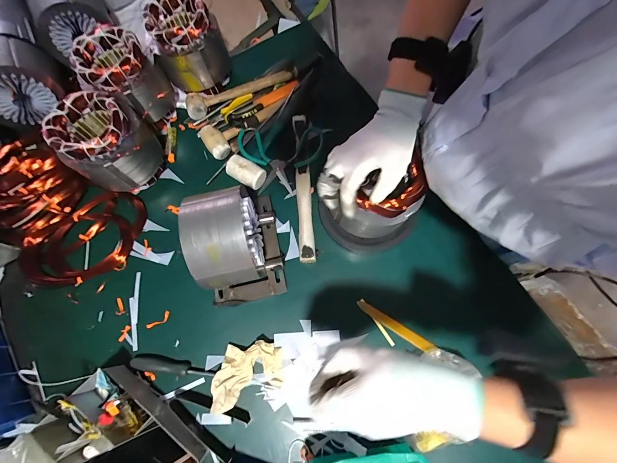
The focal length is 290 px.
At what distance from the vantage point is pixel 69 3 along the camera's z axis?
663mm

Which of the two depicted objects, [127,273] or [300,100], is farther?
[300,100]

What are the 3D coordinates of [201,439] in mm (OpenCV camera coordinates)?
(-178, 343, 483)

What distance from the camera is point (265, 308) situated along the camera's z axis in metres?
0.56

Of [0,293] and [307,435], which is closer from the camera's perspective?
[307,435]

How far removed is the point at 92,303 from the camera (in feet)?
1.85

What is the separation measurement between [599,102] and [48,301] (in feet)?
2.70

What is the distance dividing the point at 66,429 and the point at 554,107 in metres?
0.71

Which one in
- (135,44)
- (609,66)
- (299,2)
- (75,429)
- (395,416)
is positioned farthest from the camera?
(299,2)

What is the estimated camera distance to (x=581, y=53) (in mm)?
183

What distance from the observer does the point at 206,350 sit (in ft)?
1.77

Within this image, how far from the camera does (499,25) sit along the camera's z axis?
230 millimetres

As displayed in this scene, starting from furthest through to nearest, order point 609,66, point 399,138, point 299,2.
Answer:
point 299,2 > point 399,138 > point 609,66

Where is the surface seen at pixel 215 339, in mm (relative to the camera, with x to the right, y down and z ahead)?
(-174, 203, 546)

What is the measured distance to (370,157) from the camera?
1.229 feet

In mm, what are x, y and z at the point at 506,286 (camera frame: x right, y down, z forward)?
(370, 102, 546)

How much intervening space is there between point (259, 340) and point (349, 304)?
0.18 metres

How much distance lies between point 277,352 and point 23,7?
1.02m

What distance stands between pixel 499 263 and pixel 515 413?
38.8cm

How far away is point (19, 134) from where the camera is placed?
0.68m

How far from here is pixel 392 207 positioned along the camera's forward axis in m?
0.43

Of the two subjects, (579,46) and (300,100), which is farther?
(300,100)

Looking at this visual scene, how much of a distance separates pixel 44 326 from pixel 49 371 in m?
0.09
